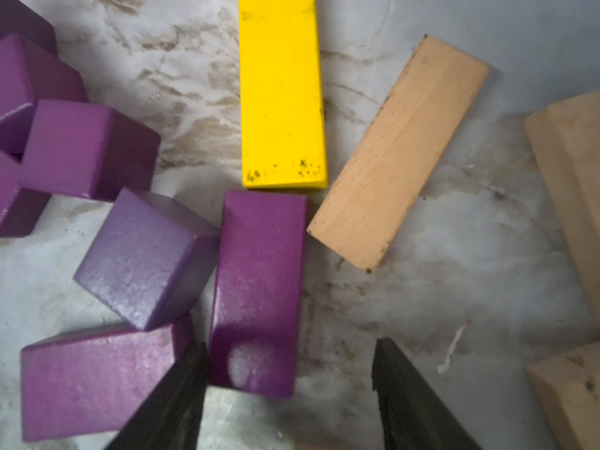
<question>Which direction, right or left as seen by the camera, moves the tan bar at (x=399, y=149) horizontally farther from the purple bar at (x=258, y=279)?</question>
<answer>Right</answer>
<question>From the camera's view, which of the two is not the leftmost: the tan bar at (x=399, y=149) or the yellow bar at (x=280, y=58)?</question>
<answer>The tan bar</answer>
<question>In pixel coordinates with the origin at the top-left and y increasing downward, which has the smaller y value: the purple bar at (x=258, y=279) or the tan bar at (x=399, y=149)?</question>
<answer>The tan bar</answer>
